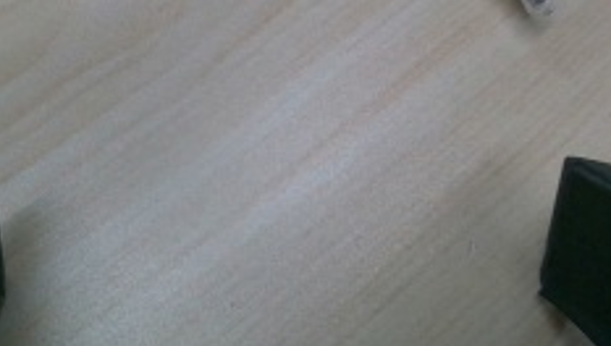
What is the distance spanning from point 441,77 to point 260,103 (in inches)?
1.51

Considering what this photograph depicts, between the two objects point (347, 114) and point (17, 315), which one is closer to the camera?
point (17, 315)

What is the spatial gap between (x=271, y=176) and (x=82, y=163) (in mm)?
36

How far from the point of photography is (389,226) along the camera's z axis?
109 millimetres

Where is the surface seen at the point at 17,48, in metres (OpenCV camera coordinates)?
(-0.061, -0.026, 0.111)

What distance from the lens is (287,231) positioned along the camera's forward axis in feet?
0.346

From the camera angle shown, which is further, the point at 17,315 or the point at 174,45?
the point at 174,45

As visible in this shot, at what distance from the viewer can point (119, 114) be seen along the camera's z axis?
10.9 cm

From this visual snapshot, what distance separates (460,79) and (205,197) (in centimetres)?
5.9

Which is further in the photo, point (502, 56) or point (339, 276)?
point (502, 56)

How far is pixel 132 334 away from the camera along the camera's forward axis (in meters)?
0.094

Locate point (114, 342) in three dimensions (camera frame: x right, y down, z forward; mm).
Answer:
(-32, 29, 93)

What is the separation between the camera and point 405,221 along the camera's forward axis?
110 mm

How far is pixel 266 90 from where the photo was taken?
0.380ft

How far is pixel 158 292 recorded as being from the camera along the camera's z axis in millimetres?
98

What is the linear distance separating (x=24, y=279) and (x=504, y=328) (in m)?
0.083

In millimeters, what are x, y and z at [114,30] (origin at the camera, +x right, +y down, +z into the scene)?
(-41, -31, 116)

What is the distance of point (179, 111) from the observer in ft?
0.365

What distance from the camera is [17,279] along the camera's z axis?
0.094m

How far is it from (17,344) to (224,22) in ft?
0.247
